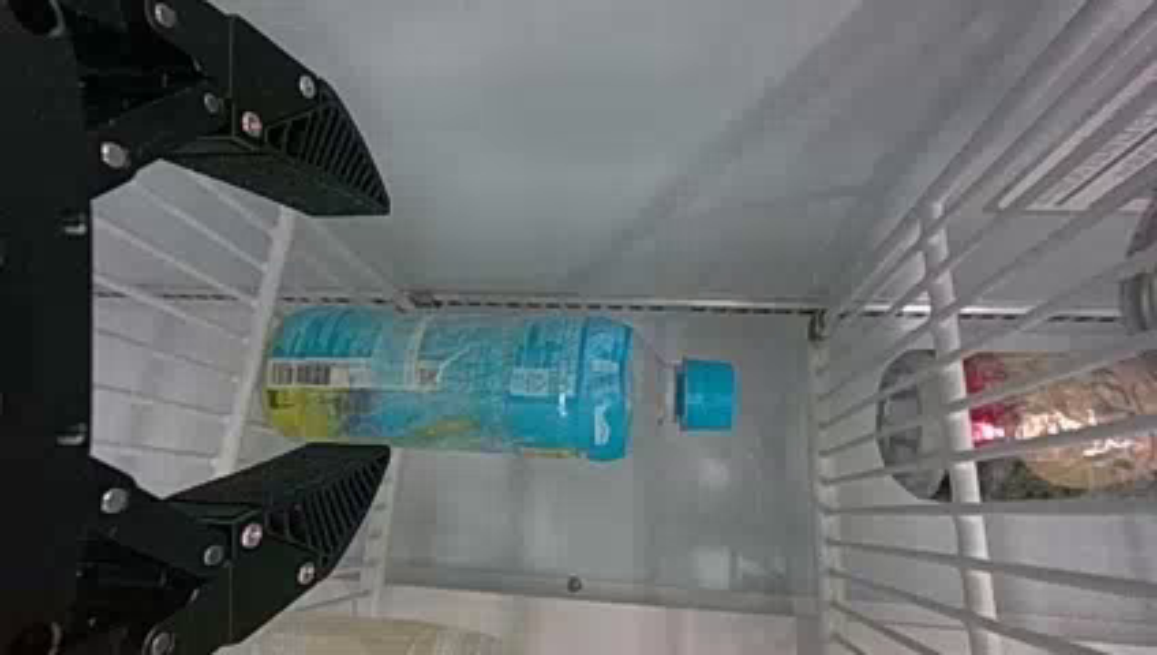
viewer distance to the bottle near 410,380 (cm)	25
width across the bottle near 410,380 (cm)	6
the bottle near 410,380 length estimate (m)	0.20
